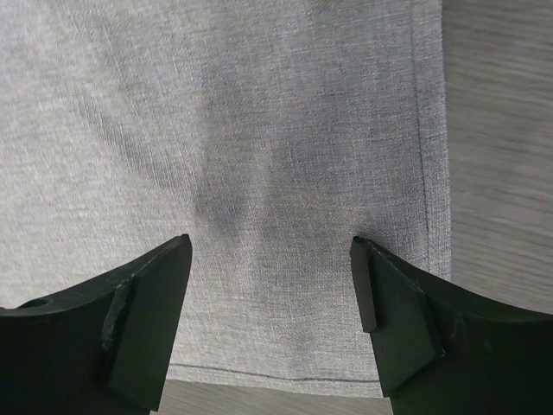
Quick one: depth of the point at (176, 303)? 131 millimetres
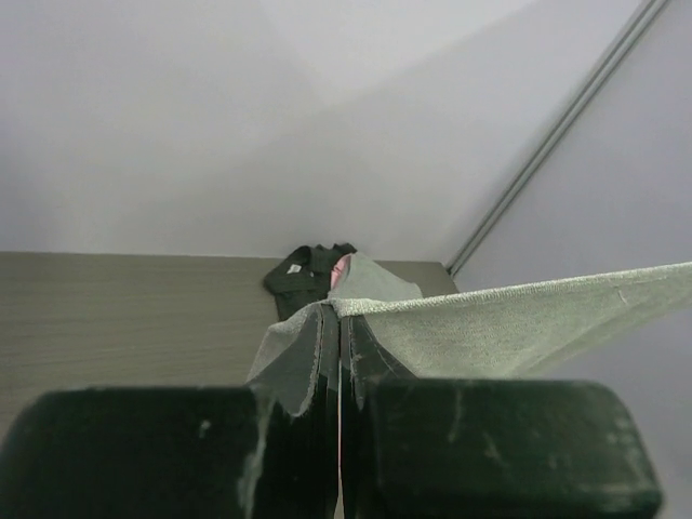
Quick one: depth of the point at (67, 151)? 668 millimetres
